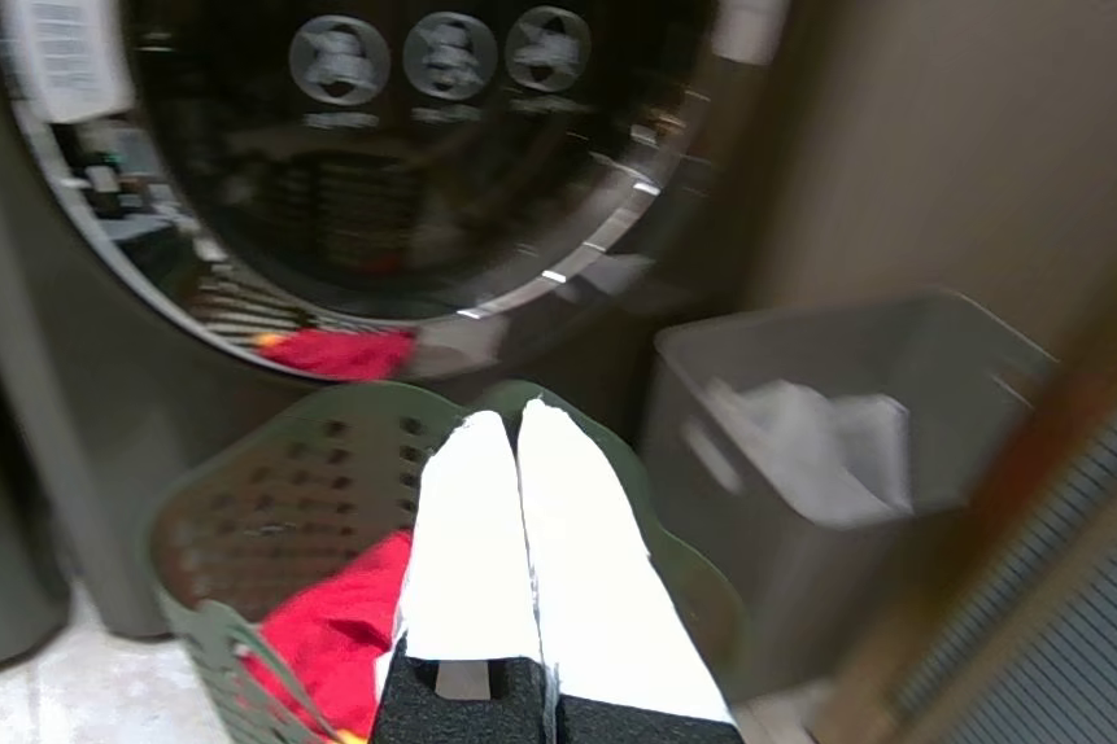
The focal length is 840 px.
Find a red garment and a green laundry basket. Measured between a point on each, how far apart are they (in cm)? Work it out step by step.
Red garment: pixel (357, 358), depth ~ 67.5 cm
Green laundry basket: pixel (305, 494), depth ~ 69.9 cm
Offset across the image ~ 11.9 cm
Depth offset = 69.9 - 67.5 = 2.4 cm
Total distance = sqrt(offset across the image**2 + depth offset**2) = sqrt(11.9**2 + 2.4**2) = 12.1 cm
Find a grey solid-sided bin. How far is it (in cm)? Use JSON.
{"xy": [923, 348], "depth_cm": 90.3}
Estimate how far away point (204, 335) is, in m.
0.618
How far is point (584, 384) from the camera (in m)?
0.787
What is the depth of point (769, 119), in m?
0.675
